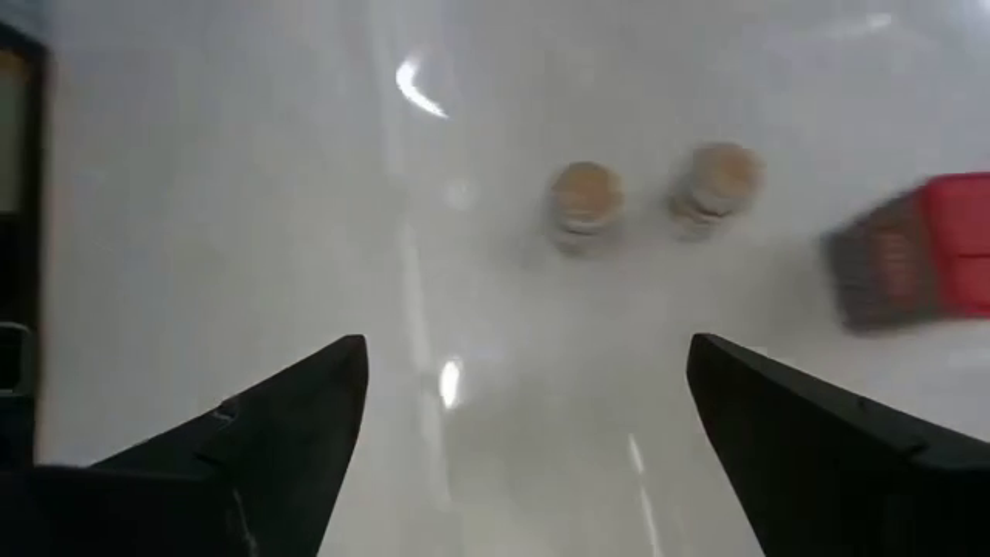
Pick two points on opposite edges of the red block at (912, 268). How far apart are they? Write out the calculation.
Actual size ~ 6.3 cm
Endpoints: (904, 193), (918, 323)
Size in the image = sqrt((918 - 904)**2 + (323 - 193)**2) = 131 px
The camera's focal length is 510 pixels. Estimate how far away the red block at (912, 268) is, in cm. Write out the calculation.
Distance from the camera = focal length * actual size / size in the image = 510 * 6.3 / 131 = 24.5 cm
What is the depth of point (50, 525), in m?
0.04
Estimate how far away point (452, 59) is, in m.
0.35
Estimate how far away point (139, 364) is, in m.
0.32
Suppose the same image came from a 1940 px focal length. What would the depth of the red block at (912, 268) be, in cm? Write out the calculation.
Distance from the camera = focal length * actual size / size in the image = 1940 * 6.3 / 131 = 93.3 cm
